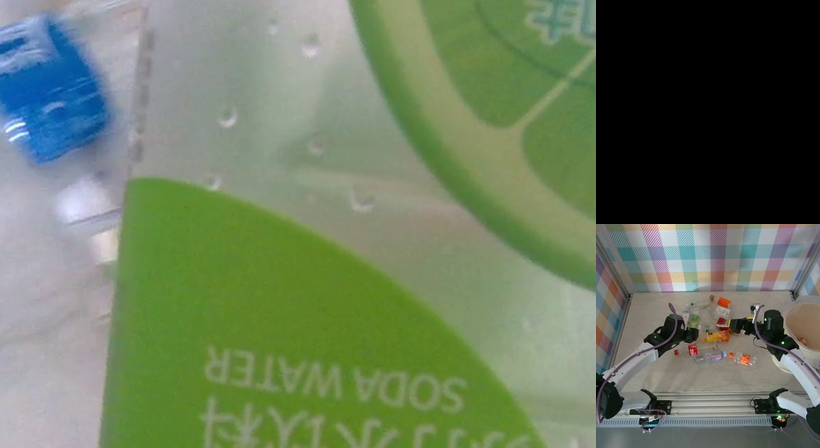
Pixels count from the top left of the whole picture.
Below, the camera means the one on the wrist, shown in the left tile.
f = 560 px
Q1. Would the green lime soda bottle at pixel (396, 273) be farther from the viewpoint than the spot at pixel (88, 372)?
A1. No

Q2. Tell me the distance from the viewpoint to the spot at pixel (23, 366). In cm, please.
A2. 26.8 cm

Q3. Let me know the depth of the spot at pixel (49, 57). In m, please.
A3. 0.269 m

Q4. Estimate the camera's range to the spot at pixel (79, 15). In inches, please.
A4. 11.5 in

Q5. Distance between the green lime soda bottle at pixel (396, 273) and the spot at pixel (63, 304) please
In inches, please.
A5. 10.5 in

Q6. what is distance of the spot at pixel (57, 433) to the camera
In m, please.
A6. 0.257 m

